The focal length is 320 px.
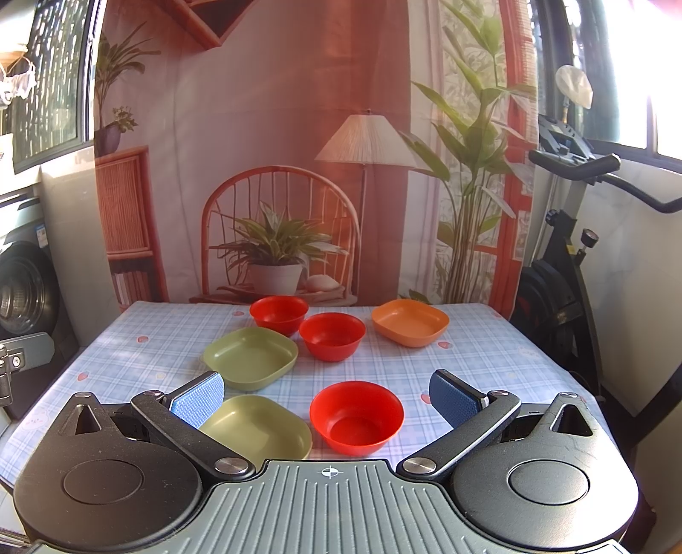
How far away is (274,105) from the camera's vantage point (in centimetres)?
65.0

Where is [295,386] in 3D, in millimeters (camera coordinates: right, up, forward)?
(-51, -144, 501)

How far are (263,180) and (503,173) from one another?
2.082ft

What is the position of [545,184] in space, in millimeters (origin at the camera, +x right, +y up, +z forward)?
(724, 372, 823)

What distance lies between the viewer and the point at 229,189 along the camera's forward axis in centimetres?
73.7

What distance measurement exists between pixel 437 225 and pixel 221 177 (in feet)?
1.861

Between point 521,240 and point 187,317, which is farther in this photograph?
point 521,240

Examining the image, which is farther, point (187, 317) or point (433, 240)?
point (433, 240)

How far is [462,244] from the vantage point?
81.2cm

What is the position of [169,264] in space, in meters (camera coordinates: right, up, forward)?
(-0.442, 0.093, 0.816)

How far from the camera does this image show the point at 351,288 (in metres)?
0.877

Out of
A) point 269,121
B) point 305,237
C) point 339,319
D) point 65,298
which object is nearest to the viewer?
point 339,319

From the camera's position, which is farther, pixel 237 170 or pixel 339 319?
pixel 237 170

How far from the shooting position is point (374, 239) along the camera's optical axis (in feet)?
2.663

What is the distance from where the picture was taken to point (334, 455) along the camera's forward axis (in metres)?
0.374

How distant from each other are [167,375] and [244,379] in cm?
14.8

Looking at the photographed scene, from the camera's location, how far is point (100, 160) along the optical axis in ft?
2.192

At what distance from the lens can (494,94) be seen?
625 millimetres

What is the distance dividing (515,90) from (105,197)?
1.180m

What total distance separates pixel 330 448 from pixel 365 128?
2.206 ft

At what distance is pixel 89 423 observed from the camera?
2.64 inches

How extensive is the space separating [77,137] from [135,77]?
83.1cm

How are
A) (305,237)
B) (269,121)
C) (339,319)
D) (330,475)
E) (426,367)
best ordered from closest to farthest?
(330,475) → (426,367) → (339,319) → (269,121) → (305,237)
